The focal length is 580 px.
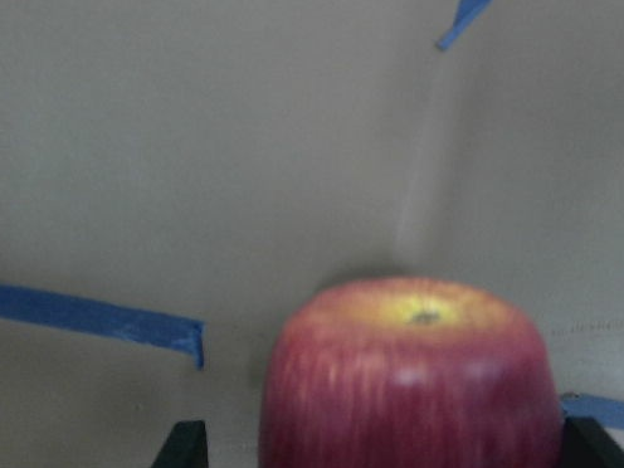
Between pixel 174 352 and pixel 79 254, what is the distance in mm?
39

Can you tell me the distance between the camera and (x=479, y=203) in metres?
0.18

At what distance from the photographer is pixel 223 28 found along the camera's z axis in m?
0.16

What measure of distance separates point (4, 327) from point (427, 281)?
0.12 meters

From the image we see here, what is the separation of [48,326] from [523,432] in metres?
0.13

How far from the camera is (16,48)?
0.520 feet

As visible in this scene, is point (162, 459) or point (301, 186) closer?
point (162, 459)

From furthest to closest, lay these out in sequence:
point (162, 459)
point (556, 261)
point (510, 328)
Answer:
point (556, 261) → point (510, 328) → point (162, 459)

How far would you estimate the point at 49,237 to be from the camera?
166 millimetres

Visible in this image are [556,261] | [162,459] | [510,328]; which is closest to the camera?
[162,459]

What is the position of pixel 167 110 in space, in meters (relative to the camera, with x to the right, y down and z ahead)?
(-0.040, -0.035, 0.165)

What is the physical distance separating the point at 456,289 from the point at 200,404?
0.08 metres

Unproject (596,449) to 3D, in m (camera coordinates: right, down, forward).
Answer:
(0.062, 0.047, 0.125)

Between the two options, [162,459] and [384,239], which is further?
[384,239]

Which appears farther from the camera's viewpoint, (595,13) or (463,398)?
(595,13)

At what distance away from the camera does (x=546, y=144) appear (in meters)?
0.18

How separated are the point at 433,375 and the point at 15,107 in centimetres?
13.0

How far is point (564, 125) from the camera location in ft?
0.59

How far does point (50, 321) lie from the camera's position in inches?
6.67

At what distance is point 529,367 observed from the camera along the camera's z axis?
15.4cm

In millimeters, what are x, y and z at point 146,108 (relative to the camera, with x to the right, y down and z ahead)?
(-46, -35, 165)

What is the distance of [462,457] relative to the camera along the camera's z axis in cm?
13.1

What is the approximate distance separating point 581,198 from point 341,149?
3.14 inches
